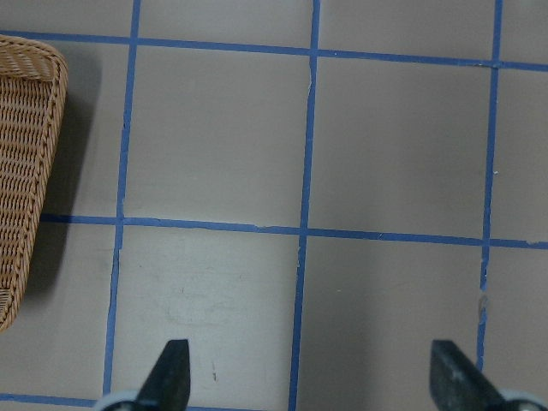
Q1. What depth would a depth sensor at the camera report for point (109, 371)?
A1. 51.2 centimetres

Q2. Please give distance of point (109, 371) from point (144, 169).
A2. 26.4 centimetres

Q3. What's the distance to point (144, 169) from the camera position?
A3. 52.1 centimetres

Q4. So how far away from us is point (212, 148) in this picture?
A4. 52.3 centimetres

